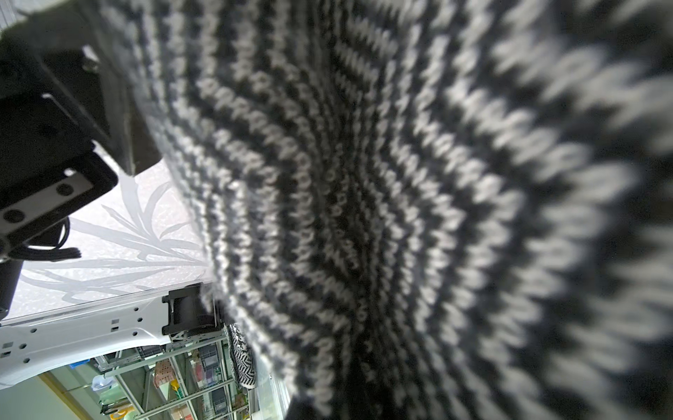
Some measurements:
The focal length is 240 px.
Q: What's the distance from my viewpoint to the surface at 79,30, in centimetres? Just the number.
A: 7.5
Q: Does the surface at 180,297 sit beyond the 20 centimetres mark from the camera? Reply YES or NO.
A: YES
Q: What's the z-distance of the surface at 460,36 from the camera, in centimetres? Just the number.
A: 4.5
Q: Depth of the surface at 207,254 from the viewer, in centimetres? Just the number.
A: 7.0
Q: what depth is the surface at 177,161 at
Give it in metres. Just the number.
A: 0.064
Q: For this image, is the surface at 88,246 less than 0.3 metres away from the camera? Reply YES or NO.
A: NO
